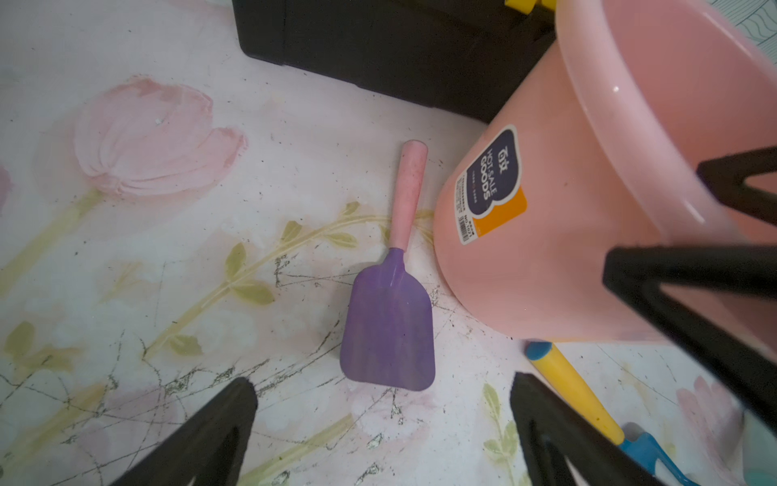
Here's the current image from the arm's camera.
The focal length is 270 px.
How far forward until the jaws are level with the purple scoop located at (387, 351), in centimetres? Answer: 8.3 centimetres
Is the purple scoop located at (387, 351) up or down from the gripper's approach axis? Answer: down
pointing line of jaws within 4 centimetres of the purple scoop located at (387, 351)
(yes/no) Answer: no
